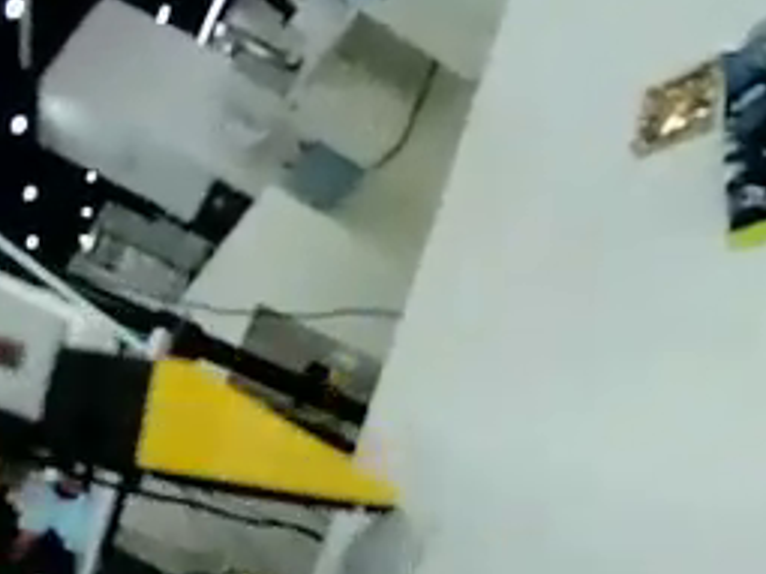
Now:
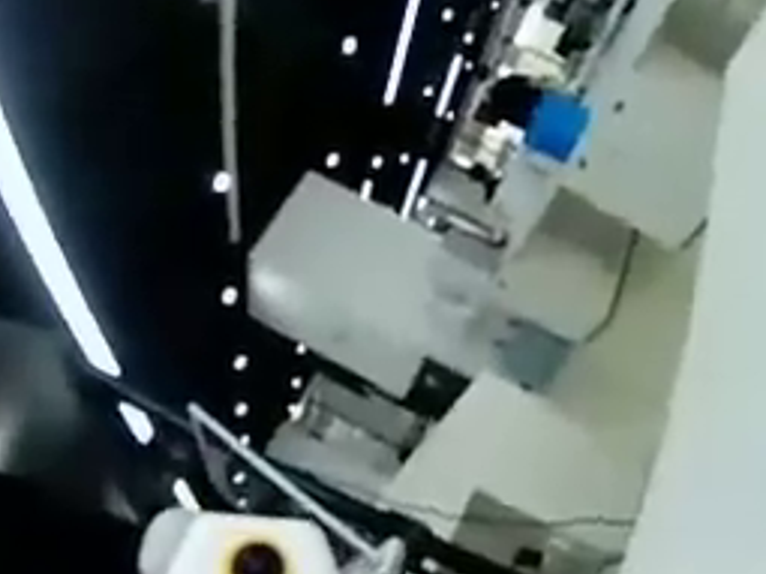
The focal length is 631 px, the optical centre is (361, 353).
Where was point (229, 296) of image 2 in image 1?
[19, 124]
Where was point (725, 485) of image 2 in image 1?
[491, 266]
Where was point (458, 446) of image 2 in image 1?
[241, 263]
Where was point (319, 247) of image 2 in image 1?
[112, 72]
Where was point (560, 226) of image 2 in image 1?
[357, 53]
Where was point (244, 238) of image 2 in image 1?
[35, 64]
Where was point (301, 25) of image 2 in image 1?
out of view
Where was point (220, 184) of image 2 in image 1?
[13, 10]
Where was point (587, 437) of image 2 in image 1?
[373, 255]
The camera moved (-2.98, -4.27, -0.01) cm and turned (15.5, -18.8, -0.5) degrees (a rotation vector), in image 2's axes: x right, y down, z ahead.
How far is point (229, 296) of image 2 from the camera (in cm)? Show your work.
Match in image 1: (19, 124)
Lens distortion: too large to triangulate
Depth by eye ≈ 510.6 cm
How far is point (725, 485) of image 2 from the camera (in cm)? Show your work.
Match in image 1: (491, 266)
Lens distortion: too large to triangulate
Depth by eye ≈ 40.9 cm
